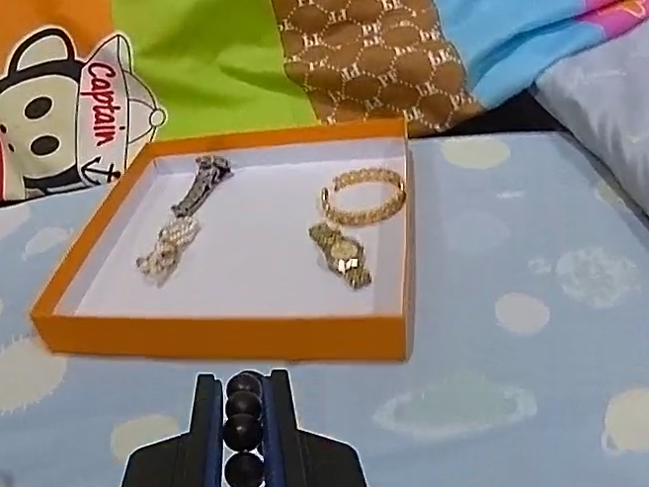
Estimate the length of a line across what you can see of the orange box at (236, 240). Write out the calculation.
Real span ≈ 21.6 cm
Edge pixels: (75, 240), (413, 240)
Apparent span = 413 − 75 = 338 px
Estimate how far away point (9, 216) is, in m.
0.499
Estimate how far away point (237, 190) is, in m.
0.451
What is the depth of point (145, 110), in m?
0.558
